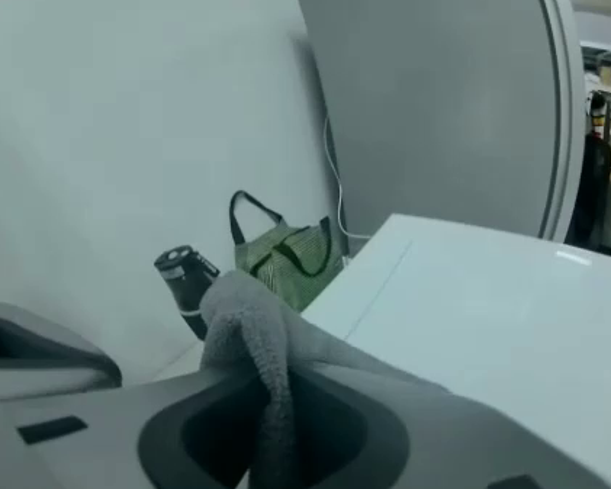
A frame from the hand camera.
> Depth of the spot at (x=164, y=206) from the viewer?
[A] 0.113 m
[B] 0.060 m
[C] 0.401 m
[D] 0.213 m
[C]
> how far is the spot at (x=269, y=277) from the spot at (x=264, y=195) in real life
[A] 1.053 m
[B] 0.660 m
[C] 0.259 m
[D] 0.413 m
[C]
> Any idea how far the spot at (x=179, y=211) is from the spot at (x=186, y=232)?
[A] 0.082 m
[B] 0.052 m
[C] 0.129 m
[B]
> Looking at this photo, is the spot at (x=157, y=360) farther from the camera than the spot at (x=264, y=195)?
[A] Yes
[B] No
[B]
